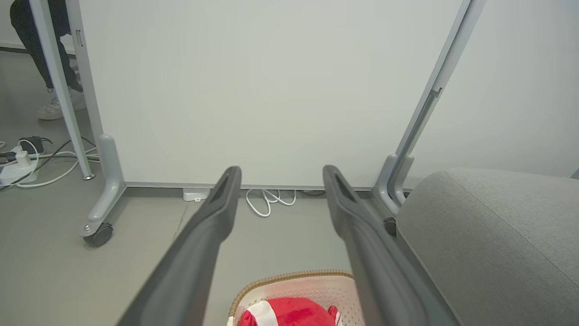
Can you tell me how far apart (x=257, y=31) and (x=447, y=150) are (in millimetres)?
833

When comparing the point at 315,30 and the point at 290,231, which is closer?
the point at 315,30

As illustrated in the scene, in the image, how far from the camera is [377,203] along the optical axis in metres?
0.939

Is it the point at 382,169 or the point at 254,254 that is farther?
the point at 382,169

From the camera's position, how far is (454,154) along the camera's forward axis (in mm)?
886

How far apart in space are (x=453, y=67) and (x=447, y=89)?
0.071 meters

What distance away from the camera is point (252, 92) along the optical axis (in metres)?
0.621

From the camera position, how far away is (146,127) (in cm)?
61.6

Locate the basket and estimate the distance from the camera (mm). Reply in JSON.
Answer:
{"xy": [294, 276], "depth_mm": 437}

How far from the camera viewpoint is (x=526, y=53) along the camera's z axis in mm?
686

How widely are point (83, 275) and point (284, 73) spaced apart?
719 mm

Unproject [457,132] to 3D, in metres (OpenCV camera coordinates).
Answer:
(0.639, -0.095, 0.826)

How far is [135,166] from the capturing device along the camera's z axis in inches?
26.44

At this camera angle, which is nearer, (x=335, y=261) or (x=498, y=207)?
(x=498, y=207)

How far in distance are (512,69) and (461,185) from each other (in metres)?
0.545

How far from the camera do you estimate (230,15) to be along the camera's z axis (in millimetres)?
518

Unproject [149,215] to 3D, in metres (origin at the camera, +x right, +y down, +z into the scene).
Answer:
(-0.449, 0.185, 0.689)

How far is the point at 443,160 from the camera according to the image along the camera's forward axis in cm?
89.8
